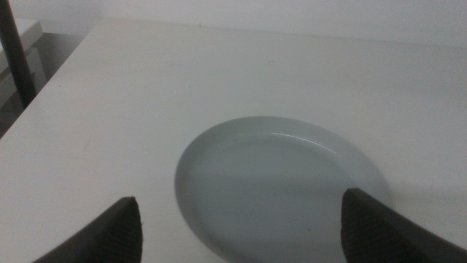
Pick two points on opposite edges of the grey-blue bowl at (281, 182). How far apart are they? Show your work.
Physical span ≈ 18.2 cm
Opposite edges: (175, 189), (389, 189)
Apparent span = 389 − 175 = 214 px
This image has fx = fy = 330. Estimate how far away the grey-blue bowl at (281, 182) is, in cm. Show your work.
Depth = focal length × physical span ÷ apparent span = 330 × 18.2 ÷ 214 = 28.1 cm
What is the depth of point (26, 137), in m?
0.326
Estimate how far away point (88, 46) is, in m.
0.500
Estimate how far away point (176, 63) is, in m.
0.474
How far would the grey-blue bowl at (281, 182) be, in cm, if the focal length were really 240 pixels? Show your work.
Depth = focal length × physical span ÷ apparent span = 240 × 18.2 ÷ 214 = 20.4 cm
